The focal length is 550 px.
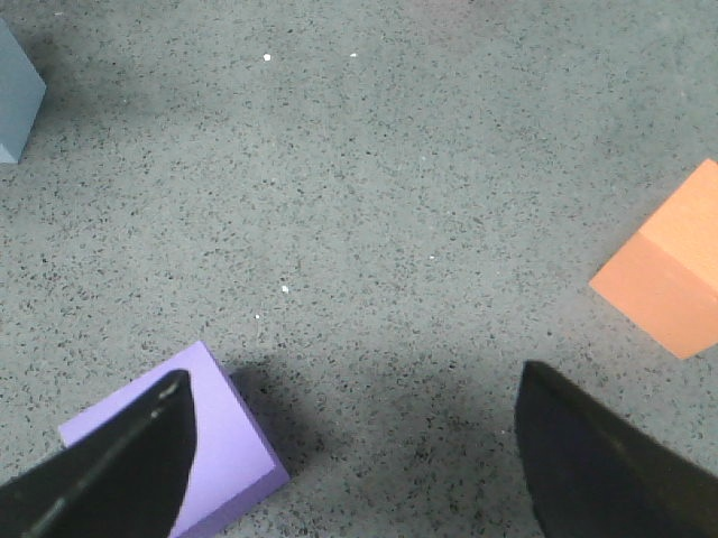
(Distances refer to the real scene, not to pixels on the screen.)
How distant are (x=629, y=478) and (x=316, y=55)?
0.35 meters

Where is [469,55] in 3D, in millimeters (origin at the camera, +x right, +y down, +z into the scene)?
(78, -137, 378)

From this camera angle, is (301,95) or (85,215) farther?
(301,95)

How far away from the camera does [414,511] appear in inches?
10.07

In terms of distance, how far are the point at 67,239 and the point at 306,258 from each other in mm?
134

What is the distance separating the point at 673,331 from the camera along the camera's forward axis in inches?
10.96

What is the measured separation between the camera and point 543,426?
3.85 inches

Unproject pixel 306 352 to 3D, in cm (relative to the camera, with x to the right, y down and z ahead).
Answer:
(-2.5, 5.0, 28.6)

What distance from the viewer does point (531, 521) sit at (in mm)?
255

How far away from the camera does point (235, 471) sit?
20.6cm

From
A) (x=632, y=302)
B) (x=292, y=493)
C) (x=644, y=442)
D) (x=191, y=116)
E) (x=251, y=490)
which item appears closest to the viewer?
(x=644, y=442)

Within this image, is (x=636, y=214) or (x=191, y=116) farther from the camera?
(x=191, y=116)

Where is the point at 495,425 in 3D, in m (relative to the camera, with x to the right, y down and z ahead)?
(0.069, 0.083, 0.273)

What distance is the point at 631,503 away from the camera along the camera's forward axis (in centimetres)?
7.2

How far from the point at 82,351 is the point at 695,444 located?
308 mm

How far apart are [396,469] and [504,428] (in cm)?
5.7

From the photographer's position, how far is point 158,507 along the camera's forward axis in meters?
0.09

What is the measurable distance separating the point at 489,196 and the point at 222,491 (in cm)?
21.8

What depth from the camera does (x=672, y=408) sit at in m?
0.28

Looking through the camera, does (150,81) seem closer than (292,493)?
No

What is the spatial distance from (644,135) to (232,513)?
0.32m

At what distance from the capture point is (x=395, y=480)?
26.1cm

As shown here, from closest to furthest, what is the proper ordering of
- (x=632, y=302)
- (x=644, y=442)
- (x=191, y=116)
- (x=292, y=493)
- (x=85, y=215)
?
(x=644, y=442) < (x=292, y=493) < (x=632, y=302) < (x=85, y=215) < (x=191, y=116)
